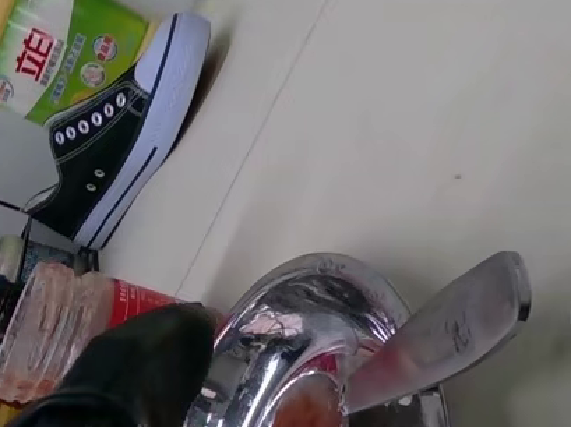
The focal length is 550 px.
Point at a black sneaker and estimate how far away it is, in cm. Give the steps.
Location: (109, 141)
Edges: (91, 99), (168, 152)
Apparent size = sqrt((168 - 91)^2 + (152 - 99)^2) = 93 px
Actual size ≈ 7.7 cm
Distance from the camera = focal length * actual size / apparent size = 550 * 7.7 / 93 = 45.5 cm
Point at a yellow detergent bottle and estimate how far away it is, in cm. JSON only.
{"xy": [32, 41], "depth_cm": 48.3}
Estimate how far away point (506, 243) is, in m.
0.134
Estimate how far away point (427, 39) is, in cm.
19.7
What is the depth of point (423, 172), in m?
0.171
